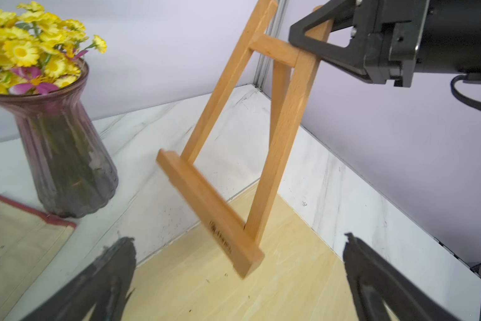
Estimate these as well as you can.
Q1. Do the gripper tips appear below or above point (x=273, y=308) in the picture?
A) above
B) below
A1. A

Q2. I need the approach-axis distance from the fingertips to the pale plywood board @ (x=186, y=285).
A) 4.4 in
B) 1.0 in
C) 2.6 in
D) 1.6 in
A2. A

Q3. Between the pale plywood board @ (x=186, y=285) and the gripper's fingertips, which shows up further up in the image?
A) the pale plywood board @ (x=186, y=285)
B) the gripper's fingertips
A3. B

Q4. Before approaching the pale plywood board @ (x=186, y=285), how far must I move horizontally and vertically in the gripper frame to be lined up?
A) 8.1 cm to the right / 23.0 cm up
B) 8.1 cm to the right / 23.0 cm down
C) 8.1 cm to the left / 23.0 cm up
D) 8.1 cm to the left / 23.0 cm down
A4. D

